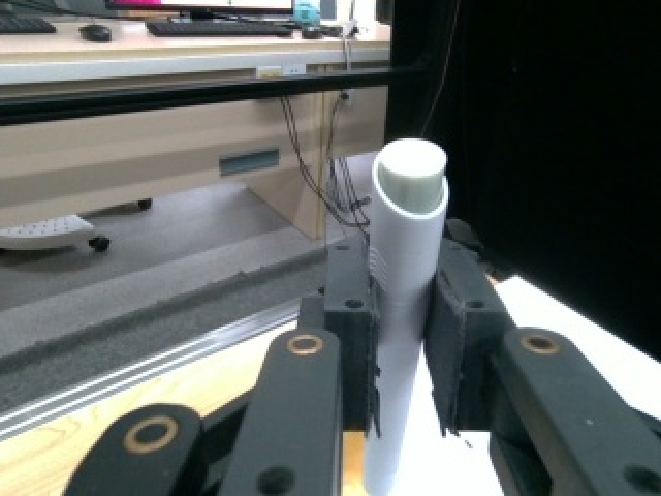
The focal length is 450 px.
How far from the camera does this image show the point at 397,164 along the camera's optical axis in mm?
78

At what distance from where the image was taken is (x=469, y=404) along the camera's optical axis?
0.265ft

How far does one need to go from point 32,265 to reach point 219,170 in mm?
755

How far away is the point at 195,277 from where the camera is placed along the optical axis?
61.80 inches

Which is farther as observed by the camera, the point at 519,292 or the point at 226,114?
the point at 226,114

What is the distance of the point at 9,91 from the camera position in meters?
1.00

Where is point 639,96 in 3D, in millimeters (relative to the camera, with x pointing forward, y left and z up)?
(1032, -736, 362)

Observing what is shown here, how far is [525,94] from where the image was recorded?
1.31m

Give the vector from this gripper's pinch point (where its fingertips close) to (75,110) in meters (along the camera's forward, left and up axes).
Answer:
(0.733, 0.487, 0.263)

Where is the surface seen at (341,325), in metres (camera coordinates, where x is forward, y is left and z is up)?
(0.079, -0.002, -0.014)

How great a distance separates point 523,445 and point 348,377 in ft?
0.10

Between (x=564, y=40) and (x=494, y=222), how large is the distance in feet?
1.99

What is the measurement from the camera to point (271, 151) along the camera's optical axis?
151.2 cm

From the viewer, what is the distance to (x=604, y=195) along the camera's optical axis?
3.870 ft

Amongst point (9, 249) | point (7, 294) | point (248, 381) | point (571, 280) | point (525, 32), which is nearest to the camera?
point (248, 381)

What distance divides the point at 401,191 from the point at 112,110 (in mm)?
948

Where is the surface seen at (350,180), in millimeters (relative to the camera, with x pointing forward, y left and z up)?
(1930, -86, 289)

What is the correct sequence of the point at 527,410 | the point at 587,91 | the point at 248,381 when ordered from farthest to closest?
the point at 587,91, the point at 248,381, the point at 527,410

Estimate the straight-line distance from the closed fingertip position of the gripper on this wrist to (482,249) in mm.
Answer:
1620

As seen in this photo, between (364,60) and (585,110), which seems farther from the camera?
(364,60)

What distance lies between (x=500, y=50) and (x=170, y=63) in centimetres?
94.2

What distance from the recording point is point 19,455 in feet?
1.20

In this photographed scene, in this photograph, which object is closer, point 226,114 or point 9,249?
point 226,114

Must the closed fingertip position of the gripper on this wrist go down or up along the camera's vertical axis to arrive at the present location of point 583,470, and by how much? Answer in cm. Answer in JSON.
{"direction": "down", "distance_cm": 1.6}

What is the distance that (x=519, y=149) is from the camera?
137.8 centimetres

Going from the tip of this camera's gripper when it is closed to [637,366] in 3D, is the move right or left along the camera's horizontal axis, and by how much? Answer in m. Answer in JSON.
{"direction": "right", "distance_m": 0.306}

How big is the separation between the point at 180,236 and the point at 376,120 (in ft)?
2.90
